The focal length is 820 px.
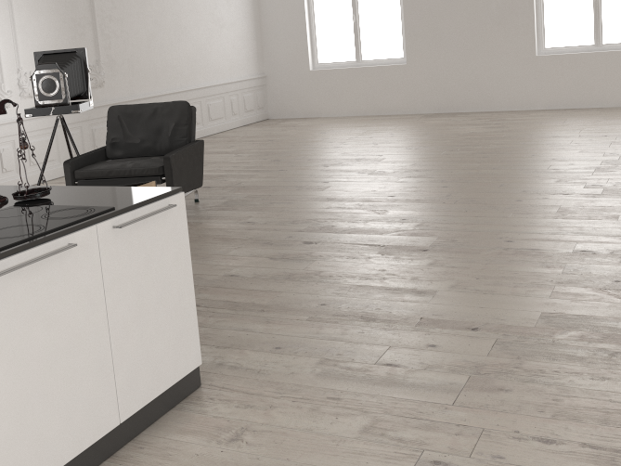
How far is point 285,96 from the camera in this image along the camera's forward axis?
14.4m

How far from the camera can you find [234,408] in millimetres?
3403

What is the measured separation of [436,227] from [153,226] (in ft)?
10.4

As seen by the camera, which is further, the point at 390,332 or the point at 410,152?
the point at 410,152

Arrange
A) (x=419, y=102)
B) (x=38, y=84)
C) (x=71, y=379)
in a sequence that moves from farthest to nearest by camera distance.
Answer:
(x=419, y=102), (x=38, y=84), (x=71, y=379)

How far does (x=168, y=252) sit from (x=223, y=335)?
3.23ft

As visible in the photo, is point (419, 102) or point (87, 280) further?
point (419, 102)

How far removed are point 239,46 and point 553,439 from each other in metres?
11.5

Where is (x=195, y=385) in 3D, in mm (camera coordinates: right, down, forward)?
(-498, 656, 3596)

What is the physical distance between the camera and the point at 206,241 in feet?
20.2

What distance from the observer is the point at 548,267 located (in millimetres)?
4921

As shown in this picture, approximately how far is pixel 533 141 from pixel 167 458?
7.51 m

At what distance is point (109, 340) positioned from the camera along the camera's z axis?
303cm

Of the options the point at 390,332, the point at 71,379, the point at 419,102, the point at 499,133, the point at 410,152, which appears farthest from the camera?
the point at 419,102

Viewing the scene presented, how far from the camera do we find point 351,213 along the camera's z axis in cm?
669

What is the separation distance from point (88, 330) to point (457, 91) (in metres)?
11.0

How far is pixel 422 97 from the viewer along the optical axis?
13.4m

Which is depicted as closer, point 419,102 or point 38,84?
point 38,84

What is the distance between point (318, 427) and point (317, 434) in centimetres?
6

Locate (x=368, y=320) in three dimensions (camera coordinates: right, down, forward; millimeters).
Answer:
(292, 444, 4279)

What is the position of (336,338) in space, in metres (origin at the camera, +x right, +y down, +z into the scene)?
(0.12, 0.51, 4.08)

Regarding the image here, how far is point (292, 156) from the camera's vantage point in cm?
998

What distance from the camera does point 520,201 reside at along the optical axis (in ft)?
21.8
